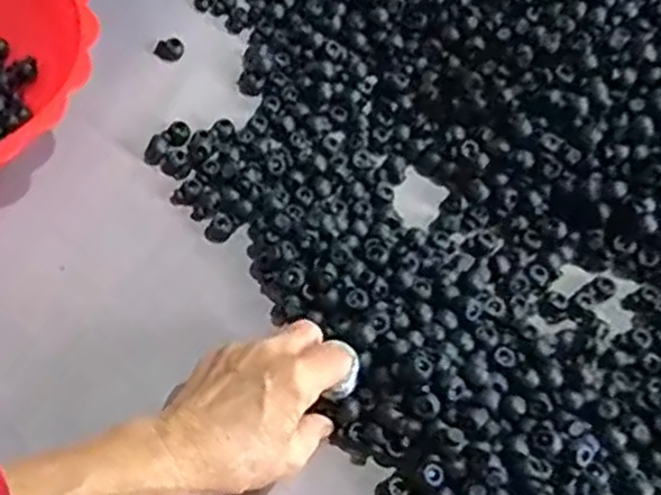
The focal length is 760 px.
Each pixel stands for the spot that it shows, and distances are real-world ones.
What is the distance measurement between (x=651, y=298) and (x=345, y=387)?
0.228 meters

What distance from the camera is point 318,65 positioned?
58.6cm

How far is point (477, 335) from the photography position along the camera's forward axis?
1.572ft

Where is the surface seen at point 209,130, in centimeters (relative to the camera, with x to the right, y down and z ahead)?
(-8.8, -8.0, 53.8)

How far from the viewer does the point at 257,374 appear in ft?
1.230

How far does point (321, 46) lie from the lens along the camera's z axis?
59.5 centimetres

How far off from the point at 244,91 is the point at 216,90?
0.068 feet

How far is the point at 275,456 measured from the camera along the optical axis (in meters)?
0.365

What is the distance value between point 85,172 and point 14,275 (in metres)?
0.093

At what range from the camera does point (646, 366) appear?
51.4 centimetres

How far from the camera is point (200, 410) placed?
36.4 cm

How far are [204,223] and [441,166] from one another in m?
0.170

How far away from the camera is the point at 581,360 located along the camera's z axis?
500mm

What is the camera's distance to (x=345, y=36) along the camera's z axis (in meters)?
0.602

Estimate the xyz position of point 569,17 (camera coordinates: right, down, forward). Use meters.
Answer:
(0.152, -0.151, 0.595)

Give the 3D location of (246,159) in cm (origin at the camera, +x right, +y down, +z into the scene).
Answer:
(-6.1, -5.8, 52.7)

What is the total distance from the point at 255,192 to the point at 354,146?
0.086 meters

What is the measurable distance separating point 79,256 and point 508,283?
277mm
